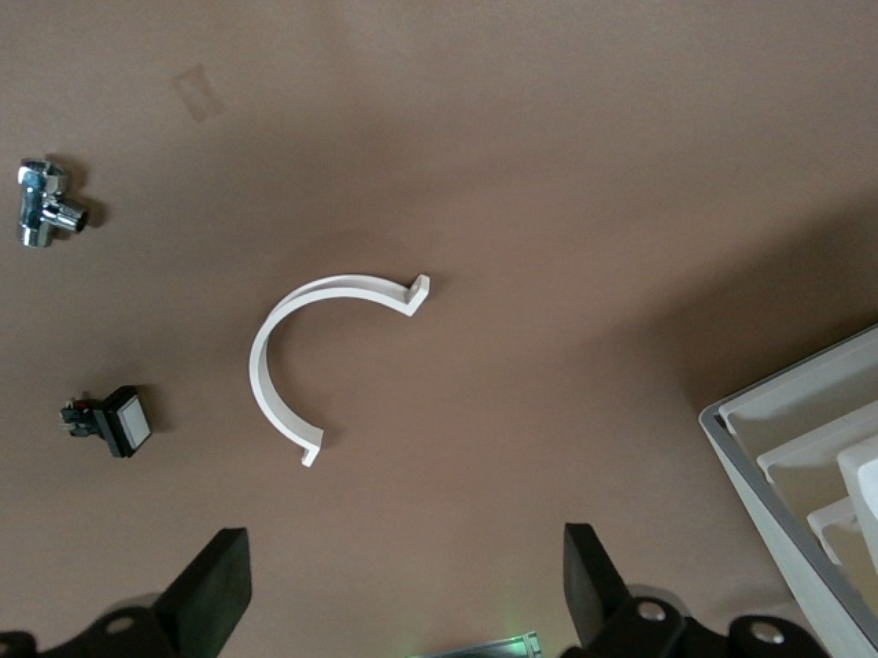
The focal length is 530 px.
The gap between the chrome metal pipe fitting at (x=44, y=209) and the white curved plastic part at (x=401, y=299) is 134 mm.
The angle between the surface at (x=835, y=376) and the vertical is 73°.
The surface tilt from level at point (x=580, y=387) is 0°.
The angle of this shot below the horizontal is 62°.
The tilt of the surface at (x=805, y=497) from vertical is 8°.
